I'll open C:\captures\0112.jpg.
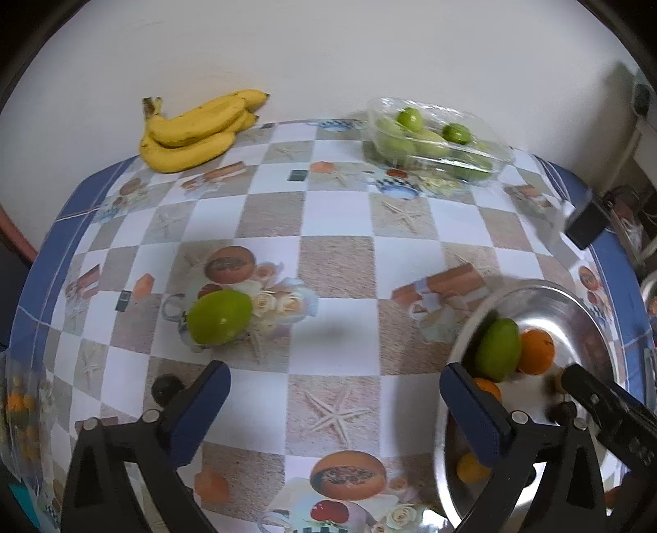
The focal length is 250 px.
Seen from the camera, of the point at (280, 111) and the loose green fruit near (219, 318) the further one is the point at (280, 111).
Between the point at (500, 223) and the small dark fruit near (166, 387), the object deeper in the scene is the point at (500, 223).
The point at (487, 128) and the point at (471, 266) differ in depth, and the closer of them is the point at (471, 266).
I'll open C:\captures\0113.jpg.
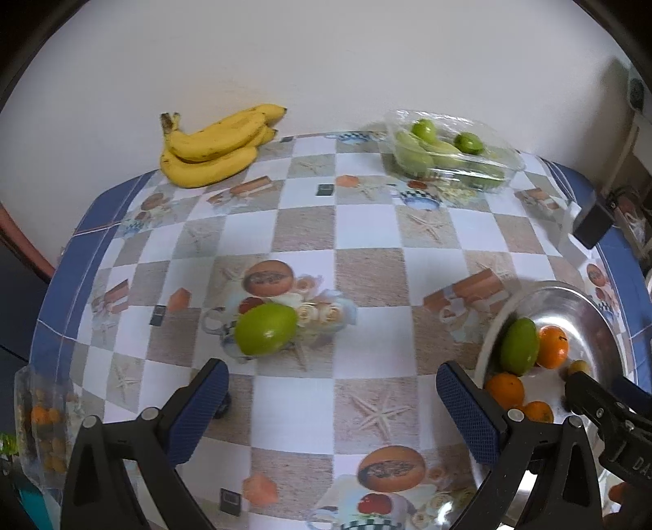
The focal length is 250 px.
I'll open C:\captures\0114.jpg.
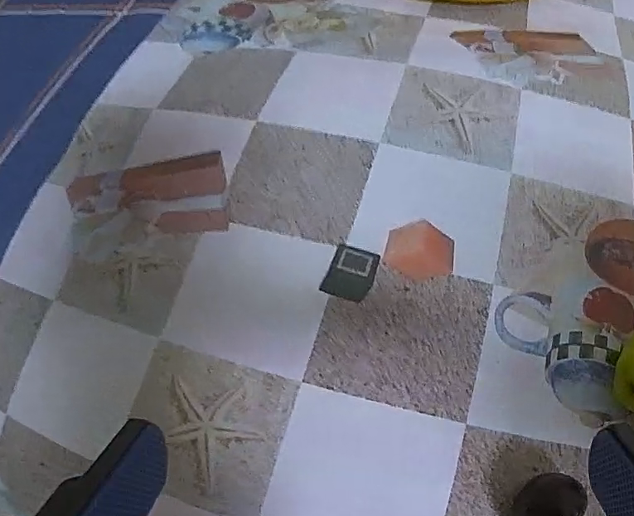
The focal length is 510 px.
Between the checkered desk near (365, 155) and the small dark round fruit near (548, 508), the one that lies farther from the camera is the checkered desk.
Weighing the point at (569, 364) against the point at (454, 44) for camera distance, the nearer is the point at (569, 364).
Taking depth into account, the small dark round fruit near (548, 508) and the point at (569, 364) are 6.4 centimetres apart.
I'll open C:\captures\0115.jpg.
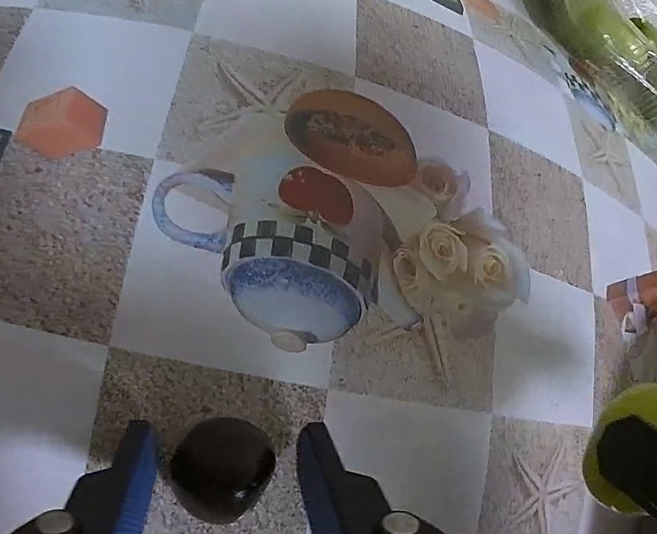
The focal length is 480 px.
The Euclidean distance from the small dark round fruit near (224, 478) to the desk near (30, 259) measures 8.3 centimetres.
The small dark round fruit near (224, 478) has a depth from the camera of 10.0 centimetres.
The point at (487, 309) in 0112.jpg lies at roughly 15.8 centimetres from the camera.
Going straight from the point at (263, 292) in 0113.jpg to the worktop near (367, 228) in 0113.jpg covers 12.1 centimetres.
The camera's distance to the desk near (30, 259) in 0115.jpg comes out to 11.7 centimetres.
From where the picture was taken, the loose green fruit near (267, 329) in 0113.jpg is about 17.7 centimetres away.
